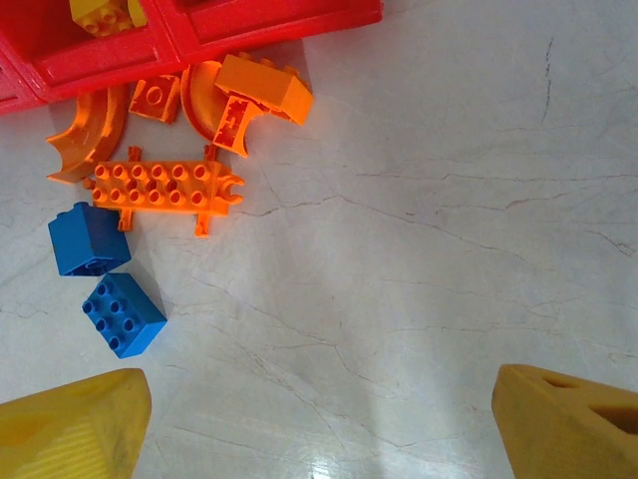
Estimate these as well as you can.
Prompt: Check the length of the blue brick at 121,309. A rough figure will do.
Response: I make the blue brick at 121,309 about 5 centimetres.

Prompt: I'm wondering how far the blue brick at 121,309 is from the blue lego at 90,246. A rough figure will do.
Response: roughly 4 centimetres

